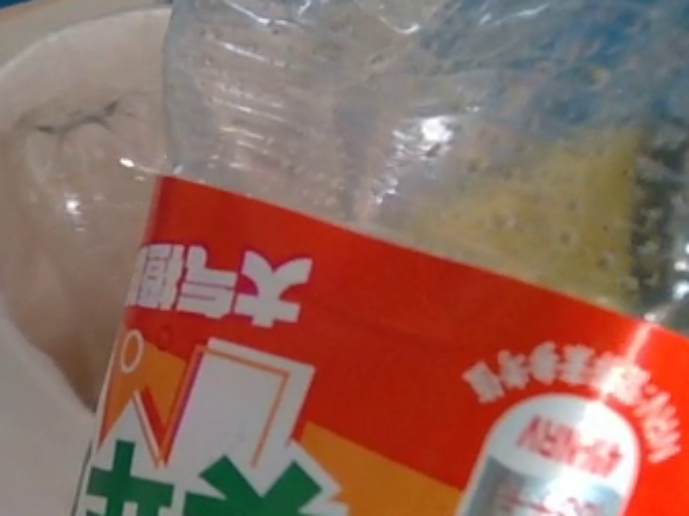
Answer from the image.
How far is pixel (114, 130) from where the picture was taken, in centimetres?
29.2 centimetres

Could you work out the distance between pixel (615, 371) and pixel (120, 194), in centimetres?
26.5 centimetres

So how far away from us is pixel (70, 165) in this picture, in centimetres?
28.5 centimetres

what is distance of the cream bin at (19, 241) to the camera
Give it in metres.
0.279 metres

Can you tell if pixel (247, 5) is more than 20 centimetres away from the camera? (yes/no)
No

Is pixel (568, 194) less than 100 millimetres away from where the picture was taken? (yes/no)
Yes

